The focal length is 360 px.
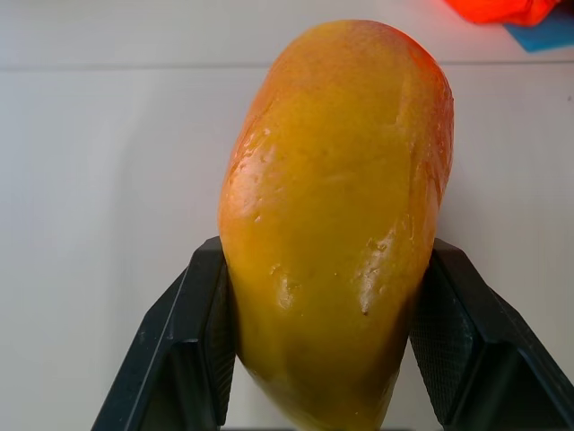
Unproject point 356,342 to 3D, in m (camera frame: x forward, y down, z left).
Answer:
(0.062, 0.022, -0.012)

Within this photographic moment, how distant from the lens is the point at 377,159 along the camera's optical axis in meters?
0.065

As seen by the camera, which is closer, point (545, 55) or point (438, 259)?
point (438, 259)

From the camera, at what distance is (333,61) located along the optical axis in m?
0.073

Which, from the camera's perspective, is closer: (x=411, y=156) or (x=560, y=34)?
(x=411, y=156)

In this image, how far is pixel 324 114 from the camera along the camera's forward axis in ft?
0.221

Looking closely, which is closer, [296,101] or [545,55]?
[296,101]

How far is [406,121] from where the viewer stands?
68 mm

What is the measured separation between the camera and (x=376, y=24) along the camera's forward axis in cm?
8.2

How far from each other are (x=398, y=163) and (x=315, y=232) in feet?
0.066

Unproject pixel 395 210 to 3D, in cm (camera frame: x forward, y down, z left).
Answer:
(6.3, -0.1, -1.9)

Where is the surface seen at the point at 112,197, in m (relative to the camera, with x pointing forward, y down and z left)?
(0.143, -0.008, 0.071)

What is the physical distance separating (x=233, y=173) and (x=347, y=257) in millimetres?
29

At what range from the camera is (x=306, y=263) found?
0.062 m

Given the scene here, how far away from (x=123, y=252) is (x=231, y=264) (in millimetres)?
79

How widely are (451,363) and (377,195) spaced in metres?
0.034

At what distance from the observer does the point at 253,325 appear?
68 millimetres

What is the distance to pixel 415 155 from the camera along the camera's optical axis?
6.7 cm

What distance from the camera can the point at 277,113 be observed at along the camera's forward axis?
0.071m

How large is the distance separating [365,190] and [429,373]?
1.67 inches
